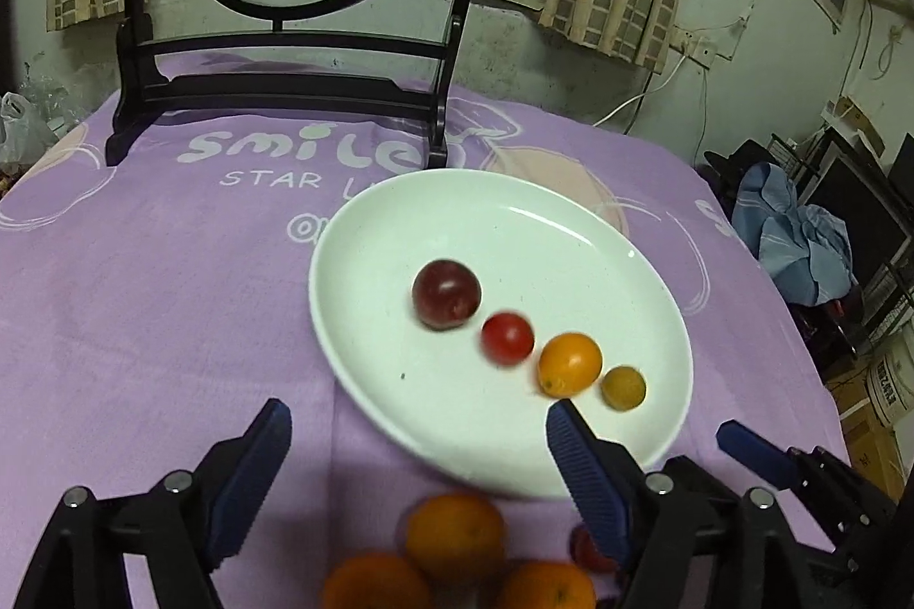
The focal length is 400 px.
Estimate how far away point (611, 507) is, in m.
0.070
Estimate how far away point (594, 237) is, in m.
0.303
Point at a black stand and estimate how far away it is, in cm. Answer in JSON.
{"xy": [147, 94], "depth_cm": 32.2}
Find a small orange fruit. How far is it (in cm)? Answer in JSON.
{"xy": [457, 531], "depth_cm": 13.5}
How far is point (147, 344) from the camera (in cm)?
19.0
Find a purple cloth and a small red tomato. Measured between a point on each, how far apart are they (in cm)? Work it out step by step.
Purple cloth: pixel (115, 323), depth ≈ 19.3 cm
Small red tomato: pixel (508, 337), depth ≈ 20.7 cm
Gap across the image ≈ 23.6 cm
Depth gap = 20.7 − 19.3 = 1.4 cm
Distance = √(gap across the image² + depth gap²) = √(23.6² + 1.4²) = 23.6 cm
